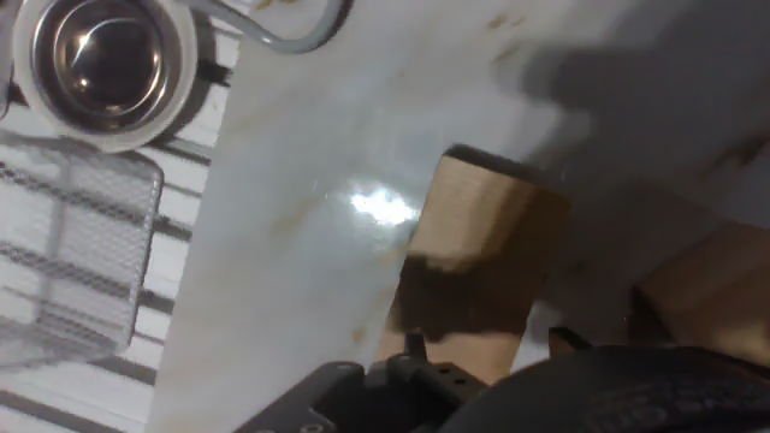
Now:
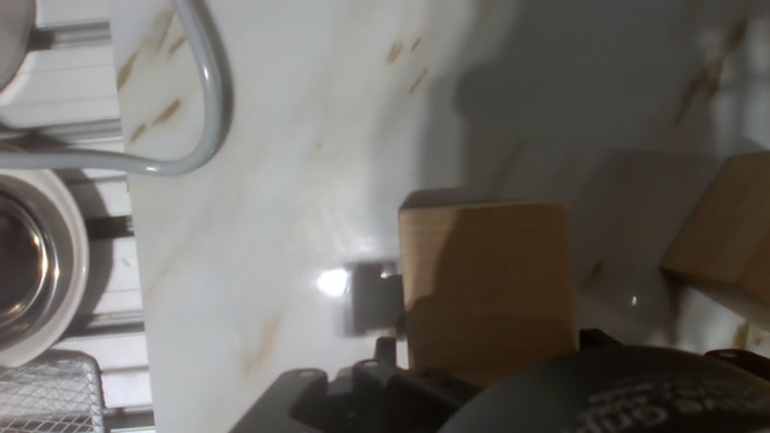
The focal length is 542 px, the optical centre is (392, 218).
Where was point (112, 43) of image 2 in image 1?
out of view
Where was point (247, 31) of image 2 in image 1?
out of view
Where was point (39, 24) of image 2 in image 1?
out of view
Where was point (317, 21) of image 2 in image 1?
out of view
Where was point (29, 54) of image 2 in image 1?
out of view
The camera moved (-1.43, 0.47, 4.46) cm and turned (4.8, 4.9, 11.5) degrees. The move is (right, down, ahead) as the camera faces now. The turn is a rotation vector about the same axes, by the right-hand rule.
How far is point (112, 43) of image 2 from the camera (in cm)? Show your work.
Same point in image 1: out of view, so can't triangulate
Depth by eye ~ 25.2 cm
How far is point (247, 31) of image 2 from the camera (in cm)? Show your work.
Same point in image 1: out of view, so can't triangulate
Depth by eye ~ 25.1 cm
